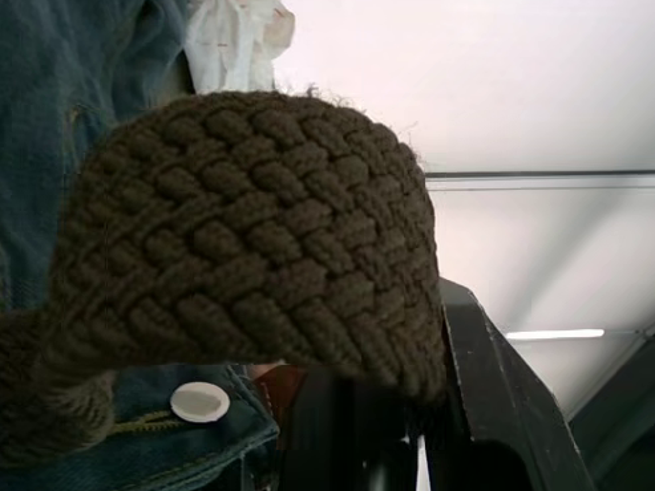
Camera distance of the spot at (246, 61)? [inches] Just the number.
22.5
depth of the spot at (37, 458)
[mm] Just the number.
91
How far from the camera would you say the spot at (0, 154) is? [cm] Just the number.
19.5
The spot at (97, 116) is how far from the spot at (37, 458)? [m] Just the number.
0.209
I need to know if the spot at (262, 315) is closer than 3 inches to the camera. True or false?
true
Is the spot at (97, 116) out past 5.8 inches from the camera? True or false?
true
